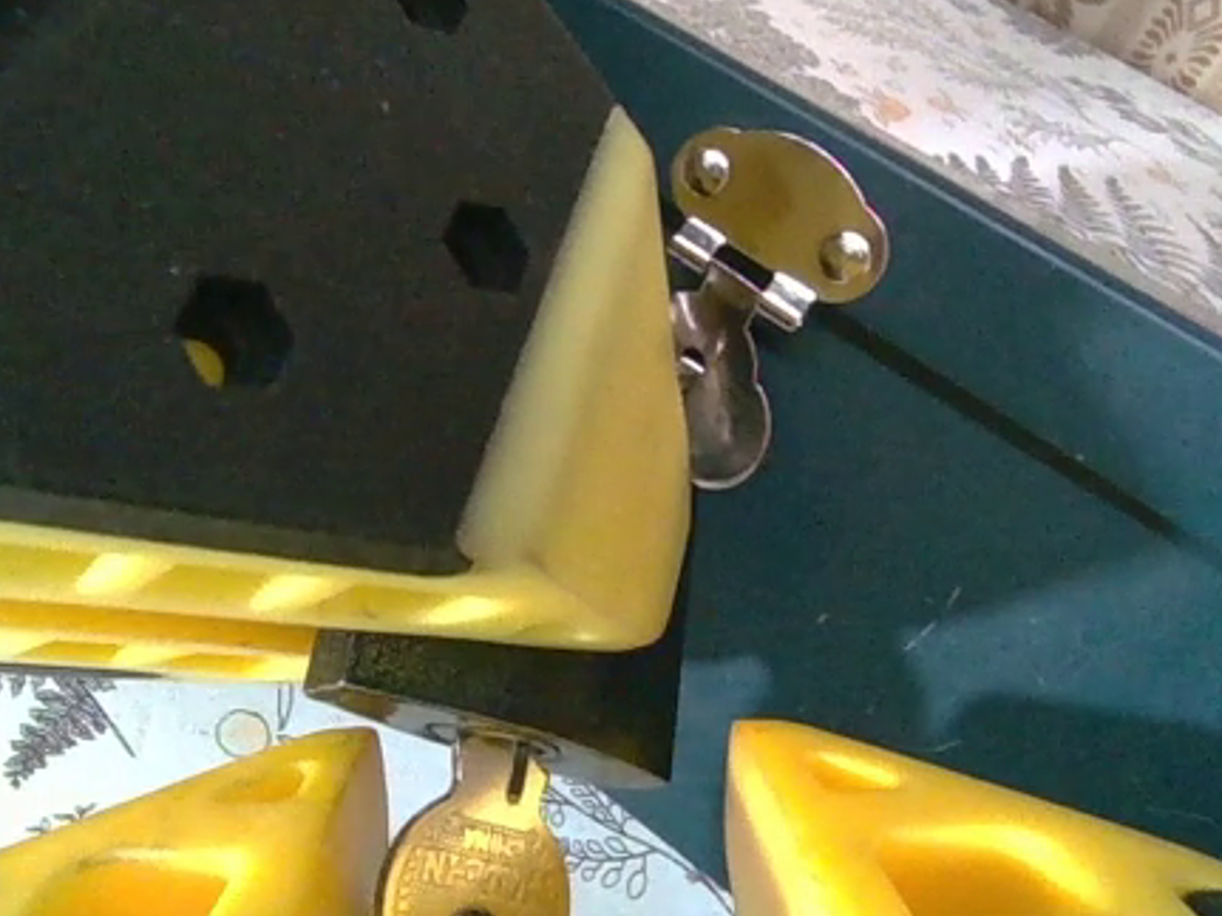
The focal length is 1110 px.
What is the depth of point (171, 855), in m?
0.071
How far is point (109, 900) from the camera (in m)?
0.072
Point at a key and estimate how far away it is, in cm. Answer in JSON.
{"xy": [483, 855], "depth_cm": 8.6}
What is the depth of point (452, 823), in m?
0.086
